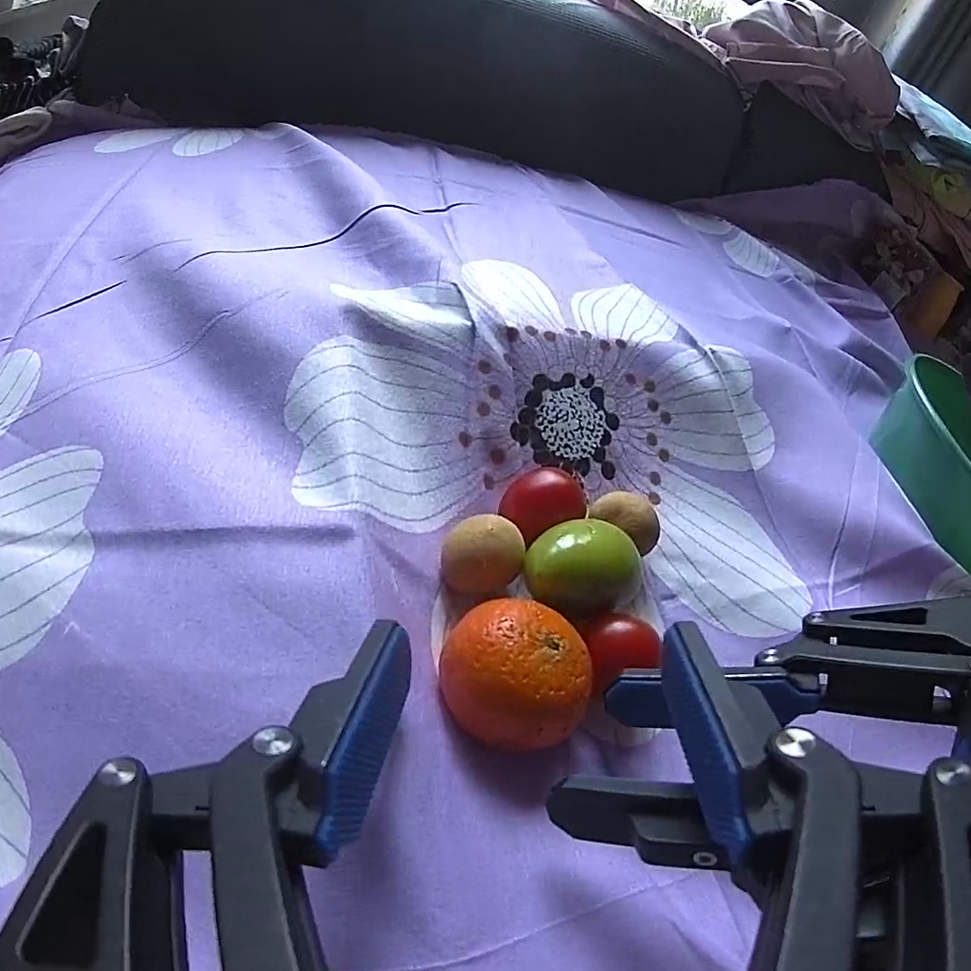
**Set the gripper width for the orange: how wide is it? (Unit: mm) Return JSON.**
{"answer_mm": 40}

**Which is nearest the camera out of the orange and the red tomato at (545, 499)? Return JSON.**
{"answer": "orange"}

